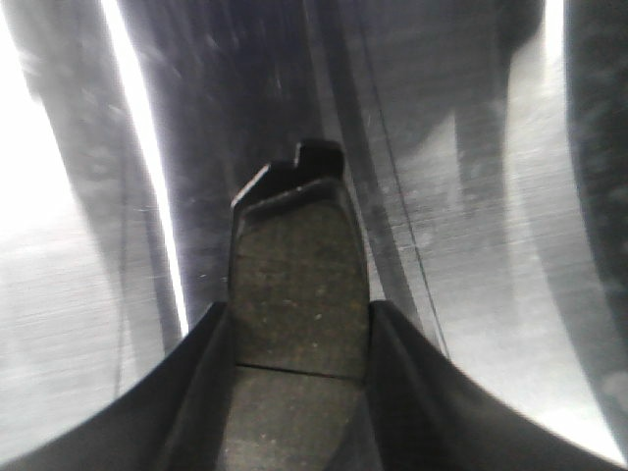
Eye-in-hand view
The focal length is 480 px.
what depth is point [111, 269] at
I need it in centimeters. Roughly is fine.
approximately 24 cm

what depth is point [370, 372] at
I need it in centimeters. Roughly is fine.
approximately 11 cm

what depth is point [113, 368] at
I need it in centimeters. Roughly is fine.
approximately 24 cm

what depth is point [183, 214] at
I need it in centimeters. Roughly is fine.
approximately 24 cm

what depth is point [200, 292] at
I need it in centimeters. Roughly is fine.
approximately 24 cm

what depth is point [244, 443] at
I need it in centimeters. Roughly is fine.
approximately 12 cm

